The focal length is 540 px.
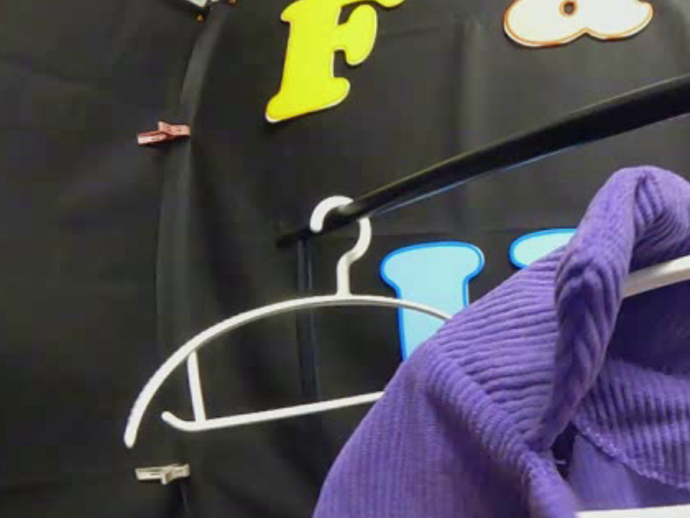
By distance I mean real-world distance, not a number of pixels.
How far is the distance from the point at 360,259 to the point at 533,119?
1.171ft

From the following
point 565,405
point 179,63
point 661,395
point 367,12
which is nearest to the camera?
point 565,405

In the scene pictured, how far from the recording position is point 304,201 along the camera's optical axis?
0.91 m

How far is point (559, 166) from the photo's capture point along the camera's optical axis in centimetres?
67.5

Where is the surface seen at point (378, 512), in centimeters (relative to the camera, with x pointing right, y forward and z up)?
(0.4, 14.7, -8.7)

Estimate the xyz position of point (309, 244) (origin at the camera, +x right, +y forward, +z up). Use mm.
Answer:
(-39, 567, 18)

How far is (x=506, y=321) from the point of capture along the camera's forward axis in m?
0.14

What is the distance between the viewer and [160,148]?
3.531ft

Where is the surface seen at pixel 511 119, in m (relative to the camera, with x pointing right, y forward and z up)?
(0.235, 0.729, 0.239)

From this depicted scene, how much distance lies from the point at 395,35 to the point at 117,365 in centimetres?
84.5

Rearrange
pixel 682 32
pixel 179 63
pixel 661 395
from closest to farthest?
pixel 661 395 < pixel 682 32 < pixel 179 63

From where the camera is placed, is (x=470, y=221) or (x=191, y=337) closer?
(x=470, y=221)

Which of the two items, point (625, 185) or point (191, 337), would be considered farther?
point (191, 337)

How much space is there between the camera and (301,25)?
0.99 m

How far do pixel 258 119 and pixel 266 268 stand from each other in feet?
1.07

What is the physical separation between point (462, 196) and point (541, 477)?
2.205ft

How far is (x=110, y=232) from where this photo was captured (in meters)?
0.98

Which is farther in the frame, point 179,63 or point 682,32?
point 179,63

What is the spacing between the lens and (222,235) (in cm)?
100.5

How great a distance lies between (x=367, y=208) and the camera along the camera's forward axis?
16.35 inches

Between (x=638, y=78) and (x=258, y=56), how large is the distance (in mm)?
750

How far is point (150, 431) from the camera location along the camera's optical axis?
964 mm

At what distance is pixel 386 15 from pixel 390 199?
67.8 centimetres
